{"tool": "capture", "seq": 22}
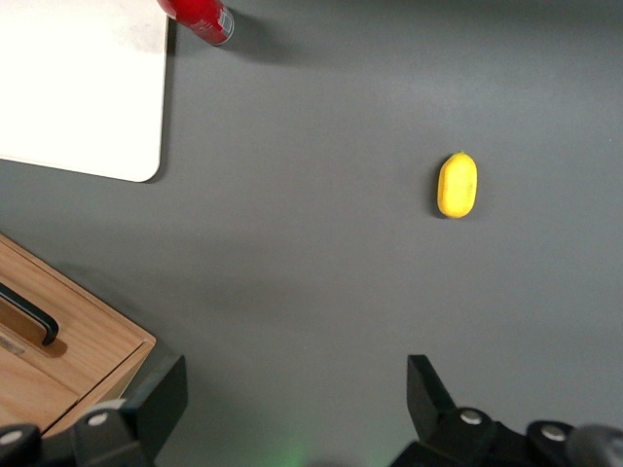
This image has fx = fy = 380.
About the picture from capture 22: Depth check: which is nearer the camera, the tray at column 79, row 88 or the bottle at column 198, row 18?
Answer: bottle
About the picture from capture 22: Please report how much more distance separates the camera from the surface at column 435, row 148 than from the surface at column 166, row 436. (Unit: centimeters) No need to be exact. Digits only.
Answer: 39
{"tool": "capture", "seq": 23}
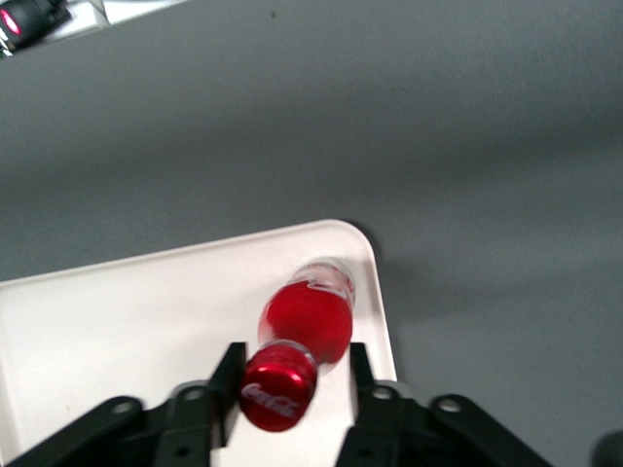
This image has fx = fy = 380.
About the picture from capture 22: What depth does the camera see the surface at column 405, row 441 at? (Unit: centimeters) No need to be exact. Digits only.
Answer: 62
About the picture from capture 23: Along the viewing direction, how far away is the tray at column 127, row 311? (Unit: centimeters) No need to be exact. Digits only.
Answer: 33
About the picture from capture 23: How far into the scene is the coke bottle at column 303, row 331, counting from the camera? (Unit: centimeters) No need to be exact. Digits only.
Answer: 16
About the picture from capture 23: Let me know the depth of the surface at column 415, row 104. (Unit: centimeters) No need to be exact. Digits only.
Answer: 29
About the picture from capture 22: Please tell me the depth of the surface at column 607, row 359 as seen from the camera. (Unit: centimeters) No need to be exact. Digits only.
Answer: 56
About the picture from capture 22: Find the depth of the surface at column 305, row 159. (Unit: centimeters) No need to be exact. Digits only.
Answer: 53
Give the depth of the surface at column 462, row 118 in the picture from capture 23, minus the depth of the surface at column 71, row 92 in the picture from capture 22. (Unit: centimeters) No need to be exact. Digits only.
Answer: -24
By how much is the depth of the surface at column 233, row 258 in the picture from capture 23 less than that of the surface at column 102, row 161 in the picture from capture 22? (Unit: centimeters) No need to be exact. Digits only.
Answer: 23
